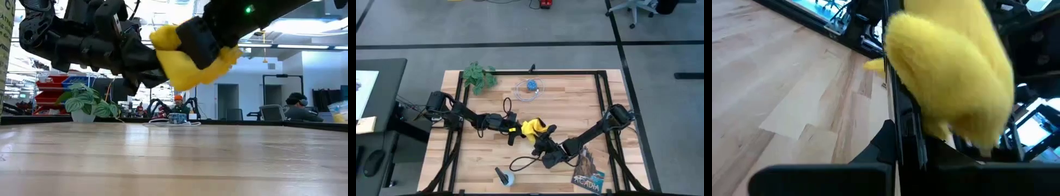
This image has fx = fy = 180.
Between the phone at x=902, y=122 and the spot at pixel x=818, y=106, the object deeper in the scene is the spot at pixel x=818, y=106.
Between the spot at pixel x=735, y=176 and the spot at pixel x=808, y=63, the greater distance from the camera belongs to the spot at pixel x=808, y=63.
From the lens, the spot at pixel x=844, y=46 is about fifty-three centimetres away.
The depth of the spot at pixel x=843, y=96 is thirty-three centimetres.
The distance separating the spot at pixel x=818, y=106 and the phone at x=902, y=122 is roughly twenty-three centimetres.
